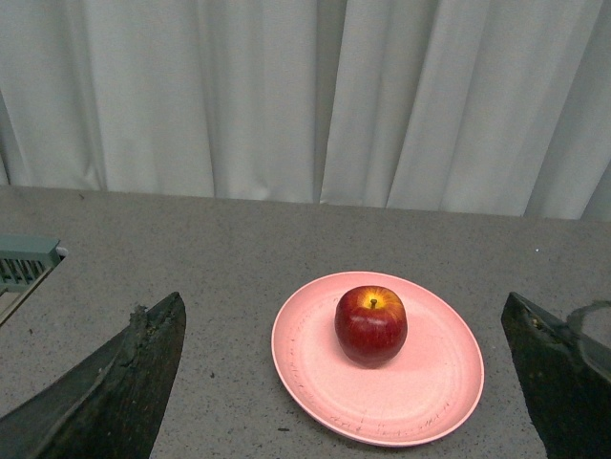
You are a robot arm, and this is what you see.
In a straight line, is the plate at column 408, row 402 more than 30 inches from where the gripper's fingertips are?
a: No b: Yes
a: No
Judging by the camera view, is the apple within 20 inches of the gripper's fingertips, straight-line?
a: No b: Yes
b: Yes
